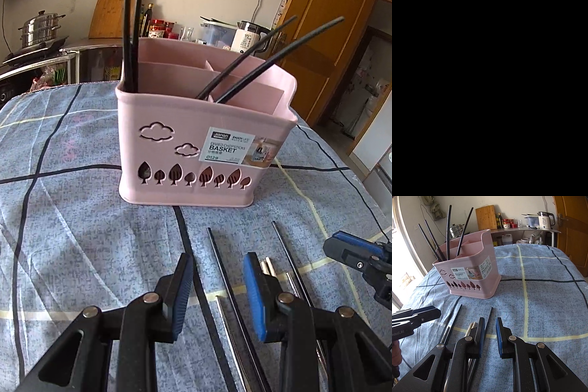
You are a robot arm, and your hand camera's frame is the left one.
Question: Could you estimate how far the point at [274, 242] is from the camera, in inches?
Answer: 8

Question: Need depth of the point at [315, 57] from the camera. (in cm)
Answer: 106

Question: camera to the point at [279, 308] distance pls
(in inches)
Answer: 3

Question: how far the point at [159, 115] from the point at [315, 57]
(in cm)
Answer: 162

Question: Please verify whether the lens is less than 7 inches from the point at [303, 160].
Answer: no

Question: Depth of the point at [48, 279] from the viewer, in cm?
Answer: 12

